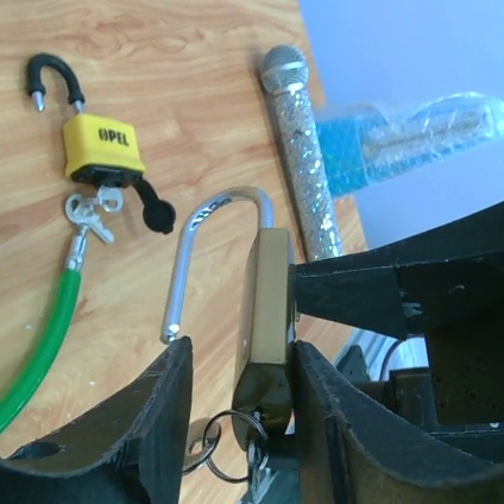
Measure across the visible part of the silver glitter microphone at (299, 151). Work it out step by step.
True size ≈ 4.0 cm
Endpoints: (283, 155), (320, 148)
Size in the image = √((320 - 283)² + (155 - 148)²) = 38 px
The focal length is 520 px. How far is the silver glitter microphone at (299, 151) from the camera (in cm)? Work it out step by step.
Depth = focal length × true size / size in the image = 520 × 4.0 / 38 = 54.7 cm
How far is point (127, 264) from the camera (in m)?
0.352
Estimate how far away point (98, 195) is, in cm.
31.6
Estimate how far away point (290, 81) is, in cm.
52.5
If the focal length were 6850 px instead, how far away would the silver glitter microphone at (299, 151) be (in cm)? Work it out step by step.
Depth = focal length × true size / size in the image = 6850 × 4.0 / 38 = 721.1 cm
